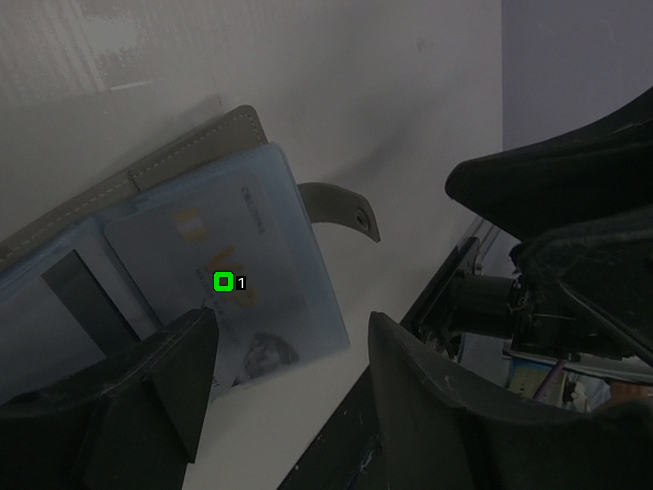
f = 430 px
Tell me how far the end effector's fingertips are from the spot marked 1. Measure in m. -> About 0.030 m.
